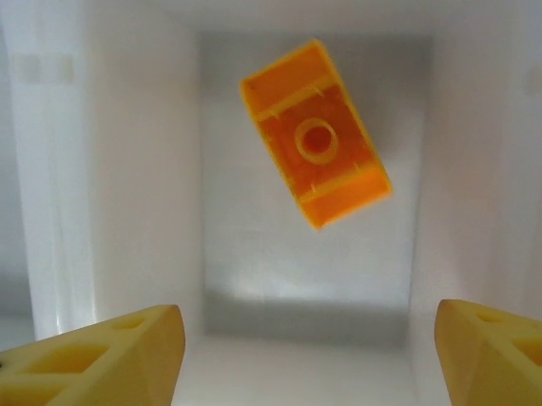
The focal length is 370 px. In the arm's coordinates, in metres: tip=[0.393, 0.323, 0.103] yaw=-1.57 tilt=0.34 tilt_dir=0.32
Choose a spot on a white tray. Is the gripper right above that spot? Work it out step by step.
White tray: at (132, 144)
Going straight down, the gripper lands at: (326, 236)
Gap right in the picture ~ -0.054 m
Gap up in the picture ~ 0.045 m
Picture right, in the arm's axes = (cos(yaw), sin(yaw)) = (cos(-1.57), sin(-1.57)) = (0.001, -1.000)
Picture up, in the arm's axes = (-sin(yaw), cos(yaw)) = (1.000, 0.001)
Move = gap right * picture right + gap up * picture up = -0.054 * (0.001, -1.000) + 0.045 * (1.000, 0.001) = (0.045, 0.054) m
Target = tip + move = (0.393, 0.323) + (0.045, 0.054) = (0.438, 0.377) m
Length of the move = sqrt(0.045**2 + 0.054**2) = 0.070 m
Lined up (within 0.02 m)? 0.070 >= 0.02, so no
